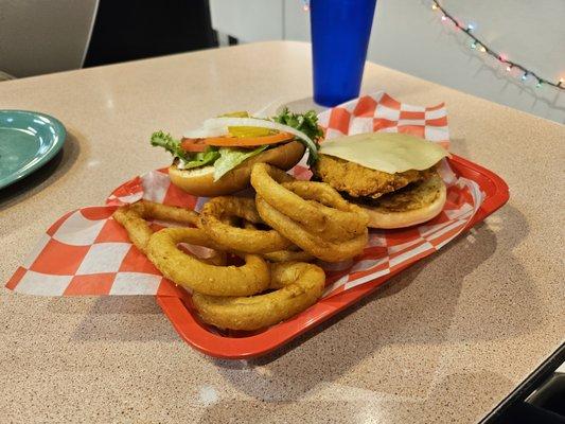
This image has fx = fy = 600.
> I want to know how far the red and white checkered paper liner is from the camera. Use cm. Digits only.
40.2
> I want to know how far the fried chicken sandwich is from the camera. Use cm. Digits only.
44.5
> I want to know how far the breaded onion ring at (x=268, y=304) is from the camera. Use cm. Digits only.
36.2
> I want to know how far the pile of onion rings at (x=255, y=242) is from the camera. Use cm. Digits only.
39.6
